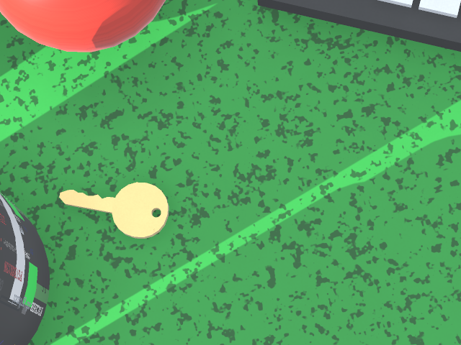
- Less than 1000 mm from the camera: is that where the key at pixel <127, 208> is? Return a boolean.
- true
- Less than 670 mm from the camera: is that where the surface at <438, 314> is? Return a boolean.
- true
- Less than 900 mm from the camera: is that where the surface at <39, 303> is? Return a boolean.
- true
- Less than 240 mm from the camera: is that where the surface at <89, 211> is? Return a boolean.
- false
- Less than 300 mm from the camera: is that where the surface at <99, 39> is? Return a boolean.
- false
- Less than 800 mm from the camera: is that where the surface at <110, 110> is? Return a boolean.
- true
- Please compute the straight-line distance between the key at pixel <127, 208> and the surface at <99, 39>.
- roughly 71 mm
- Can you tell how far the surface at <270, 326> is from the camera?
- roughly 476 mm
